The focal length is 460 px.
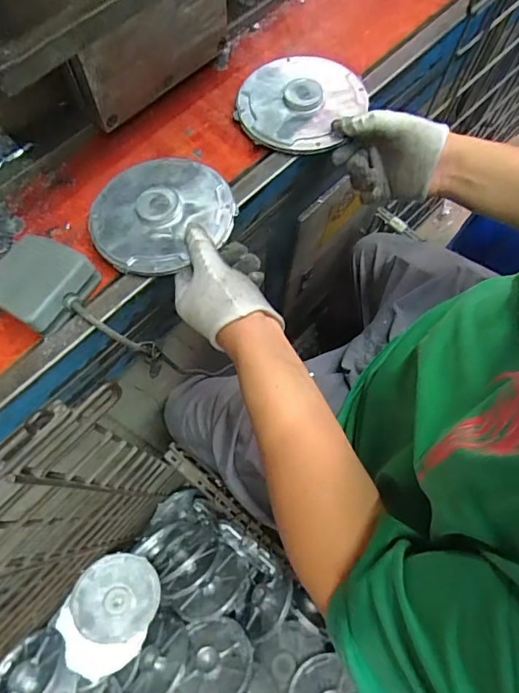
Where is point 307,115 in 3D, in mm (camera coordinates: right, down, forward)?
(53, -253, 502)

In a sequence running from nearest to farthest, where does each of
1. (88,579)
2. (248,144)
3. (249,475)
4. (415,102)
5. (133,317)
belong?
(133,317) < (248,144) < (249,475) < (415,102) < (88,579)

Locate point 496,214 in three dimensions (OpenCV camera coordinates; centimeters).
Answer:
(25.9, -14.4, 50.1)

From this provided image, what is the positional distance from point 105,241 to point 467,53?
571 millimetres

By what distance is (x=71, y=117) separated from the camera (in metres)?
0.533

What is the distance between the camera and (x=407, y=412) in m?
0.403

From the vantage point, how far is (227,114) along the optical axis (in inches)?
20.63

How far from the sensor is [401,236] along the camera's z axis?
806 mm

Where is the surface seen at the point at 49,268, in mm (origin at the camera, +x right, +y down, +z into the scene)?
(-191, -71, 417)

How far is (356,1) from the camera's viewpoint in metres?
0.612

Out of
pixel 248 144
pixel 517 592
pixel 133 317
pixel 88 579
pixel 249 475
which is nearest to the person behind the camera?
pixel 517 592

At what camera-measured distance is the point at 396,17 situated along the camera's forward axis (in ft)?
1.980

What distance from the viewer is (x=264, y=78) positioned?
1.745ft

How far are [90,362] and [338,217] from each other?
0.479 m

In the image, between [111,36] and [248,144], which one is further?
[248,144]

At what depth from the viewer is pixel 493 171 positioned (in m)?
0.475

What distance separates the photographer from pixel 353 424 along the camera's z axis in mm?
464

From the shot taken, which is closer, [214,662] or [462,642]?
[462,642]

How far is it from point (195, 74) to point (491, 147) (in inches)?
13.36

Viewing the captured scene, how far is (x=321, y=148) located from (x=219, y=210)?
139mm

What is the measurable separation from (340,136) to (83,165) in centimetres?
27.9

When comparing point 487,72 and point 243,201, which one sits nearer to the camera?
point 243,201

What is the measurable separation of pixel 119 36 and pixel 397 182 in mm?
315
